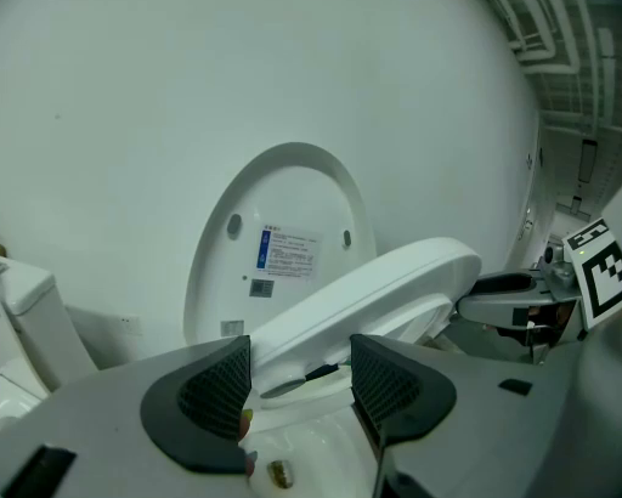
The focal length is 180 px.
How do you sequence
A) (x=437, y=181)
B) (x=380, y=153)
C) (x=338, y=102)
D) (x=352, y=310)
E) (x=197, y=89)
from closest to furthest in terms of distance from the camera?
(x=352, y=310), (x=197, y=89), (x=338, y=102), (x=380, y=153), (x=437, y=181)

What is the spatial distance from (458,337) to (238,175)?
1.509 meters

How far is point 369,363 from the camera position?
7.5 centimetres

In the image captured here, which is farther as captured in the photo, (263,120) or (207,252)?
(263,120)

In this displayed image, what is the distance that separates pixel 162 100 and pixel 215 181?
0.231 m

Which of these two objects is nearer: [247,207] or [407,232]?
[247,207]

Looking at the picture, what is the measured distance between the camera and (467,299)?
16.2 centimetres

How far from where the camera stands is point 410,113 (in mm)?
457

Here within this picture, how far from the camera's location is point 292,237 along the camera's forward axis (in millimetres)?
393

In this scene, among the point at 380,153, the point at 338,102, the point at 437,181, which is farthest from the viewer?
the point at 437,181

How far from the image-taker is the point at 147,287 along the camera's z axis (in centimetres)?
39.3

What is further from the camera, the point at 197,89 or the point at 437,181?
the point at 437,181

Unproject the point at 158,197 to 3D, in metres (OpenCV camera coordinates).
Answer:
(-0.348, -0.118, 0.331)

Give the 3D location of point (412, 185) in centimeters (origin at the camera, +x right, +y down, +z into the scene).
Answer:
(34.4, -21.2, 55.7)

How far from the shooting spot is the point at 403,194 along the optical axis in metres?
0.559

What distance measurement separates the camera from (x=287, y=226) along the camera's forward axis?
0.384 metres

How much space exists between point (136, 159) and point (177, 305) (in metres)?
0.403

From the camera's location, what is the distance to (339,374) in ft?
1.472

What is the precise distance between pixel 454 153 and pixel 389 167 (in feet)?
1.216

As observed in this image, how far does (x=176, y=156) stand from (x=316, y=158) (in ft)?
1.020

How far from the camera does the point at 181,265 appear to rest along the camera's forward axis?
0.409m

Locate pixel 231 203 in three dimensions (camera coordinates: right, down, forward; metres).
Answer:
(-0.144, -0.083, 0.307)

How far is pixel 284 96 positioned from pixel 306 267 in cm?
40.7
